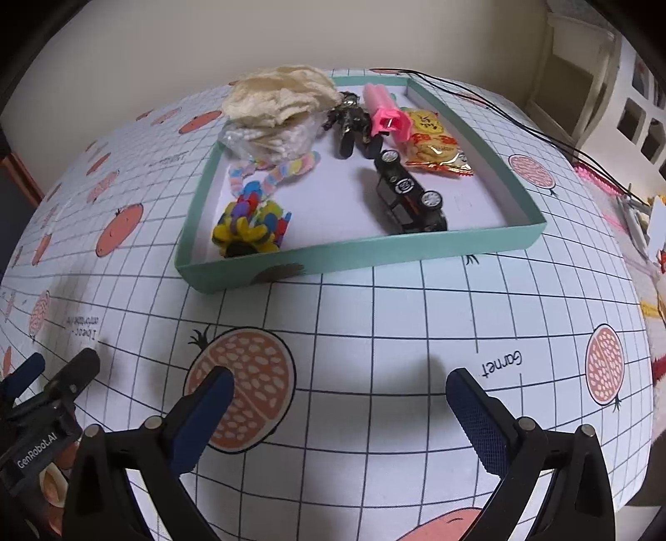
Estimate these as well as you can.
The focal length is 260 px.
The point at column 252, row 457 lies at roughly 0.102 meters from the camera.
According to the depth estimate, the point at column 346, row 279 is 0.146 meters from the camera.
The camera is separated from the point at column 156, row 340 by 0.132 meters.
